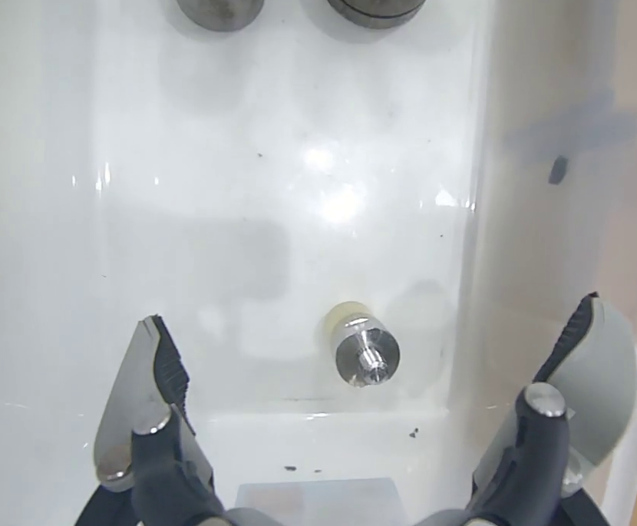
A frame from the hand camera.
### Estimate how far from the lens the point at (622, 78) is.
Options: 3.9 in | 2.1 in | 1.2 in | 0.6 in
3.9 in

### Estimate how far from the lens the point at (249, 44) is.
Options: 4.2 in | 6.6 in
6.6 in

### Estimate how far from the lens the point at (385, 387) is.
Options: 1.1 in | 2.1 in | 3.9 in | 7.3 in
7.3 in

### Estimate how far from the lens the point at (344, 154) is.
Options: 22.6 in | 6.8 in | 12.4 in
6.8 in

### Estimate how far from the lens the point at (72, 68) is.
Options: 6.5 in | 13.4 in
6.5 in

### Estimate how far from the lens the point at (80, 486) is.
Options: 3.7 in | 1.0 in | 7.3 in | 1.9 in
7.3 in

